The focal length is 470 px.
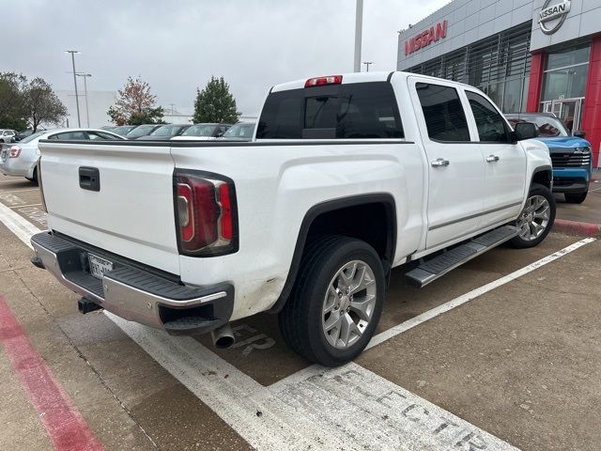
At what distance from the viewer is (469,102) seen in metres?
4.42

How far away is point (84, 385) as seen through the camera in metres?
3.02

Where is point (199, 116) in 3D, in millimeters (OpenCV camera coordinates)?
(-9875, -10701, 46219)

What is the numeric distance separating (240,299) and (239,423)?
2.38ft

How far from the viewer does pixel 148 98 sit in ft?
191

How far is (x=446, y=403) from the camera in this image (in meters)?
2.77

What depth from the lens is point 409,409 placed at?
272 cm

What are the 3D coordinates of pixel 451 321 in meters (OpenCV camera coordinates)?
(1.24, 0.79, 3.90)

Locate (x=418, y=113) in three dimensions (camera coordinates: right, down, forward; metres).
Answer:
(0.92, -0.87, 3.68)

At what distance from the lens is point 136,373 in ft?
10.4

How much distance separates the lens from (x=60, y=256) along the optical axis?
307cm

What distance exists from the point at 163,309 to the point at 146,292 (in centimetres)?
12

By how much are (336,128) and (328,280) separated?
5.45 feet

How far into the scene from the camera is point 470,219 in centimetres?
432

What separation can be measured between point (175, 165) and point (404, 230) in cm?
181

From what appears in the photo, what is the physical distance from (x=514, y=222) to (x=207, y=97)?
143 feet

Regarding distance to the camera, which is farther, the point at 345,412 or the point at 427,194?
the point at 427,194

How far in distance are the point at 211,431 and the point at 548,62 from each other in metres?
20.9

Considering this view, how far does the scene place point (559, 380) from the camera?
3.01m

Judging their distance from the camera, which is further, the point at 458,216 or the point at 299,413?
the point at 458,216

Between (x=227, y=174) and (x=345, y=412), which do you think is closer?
(x=227, y=174)

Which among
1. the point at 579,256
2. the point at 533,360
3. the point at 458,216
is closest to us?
the point at 533,360

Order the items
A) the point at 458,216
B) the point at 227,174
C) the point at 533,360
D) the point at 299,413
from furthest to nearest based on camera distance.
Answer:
the point at 458,216 → the point at 533,360 → the point at 299,413 → the point at 227,174
